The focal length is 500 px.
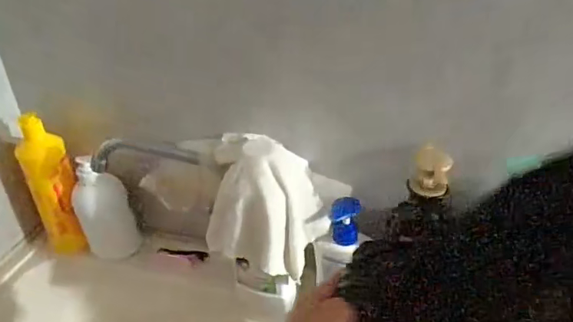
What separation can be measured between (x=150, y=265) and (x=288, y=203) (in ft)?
1.074

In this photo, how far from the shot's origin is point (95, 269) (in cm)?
76.6

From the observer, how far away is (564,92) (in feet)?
1.598

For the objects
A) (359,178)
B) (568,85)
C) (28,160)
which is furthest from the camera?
(28,160)

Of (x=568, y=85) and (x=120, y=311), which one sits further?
(x=120, y=311)

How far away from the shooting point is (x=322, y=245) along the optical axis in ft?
2.008

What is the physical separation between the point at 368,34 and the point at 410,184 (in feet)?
0.559

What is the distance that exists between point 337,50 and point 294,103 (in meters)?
0.087

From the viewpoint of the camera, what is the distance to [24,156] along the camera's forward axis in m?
0.658

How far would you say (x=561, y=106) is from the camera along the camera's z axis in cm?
49.3

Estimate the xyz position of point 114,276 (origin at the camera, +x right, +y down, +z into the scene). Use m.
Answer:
(-0.265, 0.179, 0.774)

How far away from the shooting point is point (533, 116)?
51.0cm

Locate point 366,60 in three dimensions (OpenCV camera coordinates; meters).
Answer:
(0.089, -0.113, 0.558)

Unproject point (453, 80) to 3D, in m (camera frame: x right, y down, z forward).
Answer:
(0.175, -0.085, 0.524)

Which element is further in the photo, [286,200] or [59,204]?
[59,204]

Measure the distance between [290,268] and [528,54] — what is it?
33.6cm

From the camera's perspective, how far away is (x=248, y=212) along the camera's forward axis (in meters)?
0.559

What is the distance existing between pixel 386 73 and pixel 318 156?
135 mm

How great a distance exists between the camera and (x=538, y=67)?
490 millimetres

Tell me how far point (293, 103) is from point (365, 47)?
11.5 centimetres

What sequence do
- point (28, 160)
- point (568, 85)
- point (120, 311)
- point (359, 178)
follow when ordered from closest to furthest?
point (568, 85) → point (359, 178) → point (28, 160) → point (120, 311)

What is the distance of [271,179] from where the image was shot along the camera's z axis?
54.4 centimetres

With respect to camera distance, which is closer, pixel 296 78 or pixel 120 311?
pixel 296 78
